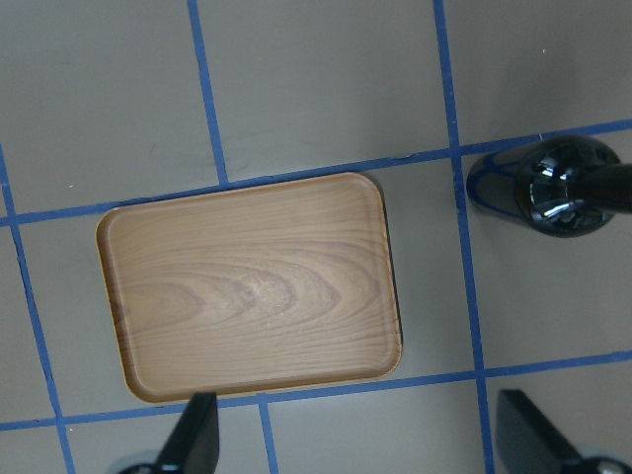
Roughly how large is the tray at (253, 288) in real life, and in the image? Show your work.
Real span ≈ 31.2 cm
Opposite edges: (112, 312), (391, 270)
Apparent span = √((391 − 112)² + (312 − 270)²) = 282 px
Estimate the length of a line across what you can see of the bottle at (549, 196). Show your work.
Real span ≈ 6.6 cm
Opposite edges: (549, 139), (549, 234)
Apparent span = 234 − 139 = 95 px
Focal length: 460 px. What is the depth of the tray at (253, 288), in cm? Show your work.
Distance from the camera = focal length × real span ÷ apparent span = 460 × 31.2 ÷ 282 = 50.9 cm
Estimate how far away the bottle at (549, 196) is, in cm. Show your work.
Distance from the camera = focal length × real span ÷ apparent span = 460 × 6.6 ÷ 95 = 32.0 cm
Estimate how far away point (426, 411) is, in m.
0.506
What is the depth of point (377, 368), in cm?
50.0
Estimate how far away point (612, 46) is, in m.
0.443
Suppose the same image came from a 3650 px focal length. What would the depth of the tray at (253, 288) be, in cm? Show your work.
Distance from the camera = focal length × real span ÷ apparent span = 3650 × 31.2 ÷ 282 = 403.8 cm
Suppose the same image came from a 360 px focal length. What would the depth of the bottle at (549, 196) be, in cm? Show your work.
Distance from the camera = focal length × real span ÷ apparent span = 360 × 6.6 ÷ 95 = 25.0 cm
